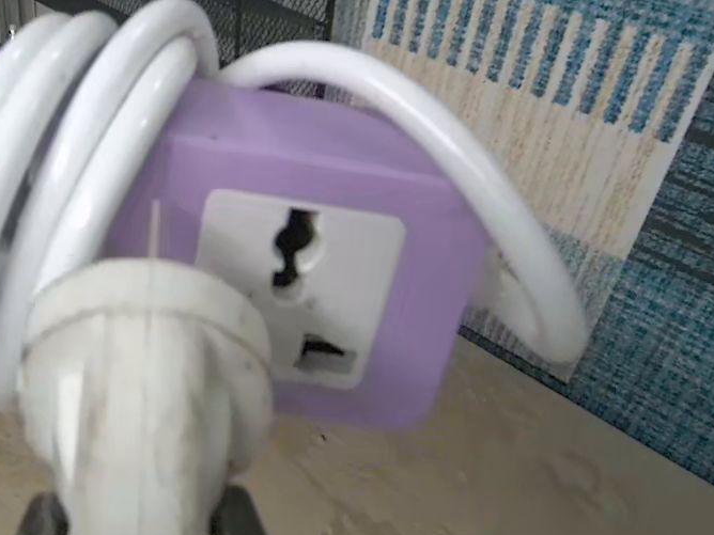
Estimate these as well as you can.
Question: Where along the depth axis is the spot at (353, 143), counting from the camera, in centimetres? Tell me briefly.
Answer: The range from the camera to the spot at (353, 143) is 13.4 centimetres.

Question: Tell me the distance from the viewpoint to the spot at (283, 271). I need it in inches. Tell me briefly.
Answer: The spot at (283, 271) lies at roughly 5.5 inches from the camera.

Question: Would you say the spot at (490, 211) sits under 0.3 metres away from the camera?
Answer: yes

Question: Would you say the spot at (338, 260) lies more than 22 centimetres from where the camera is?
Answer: no

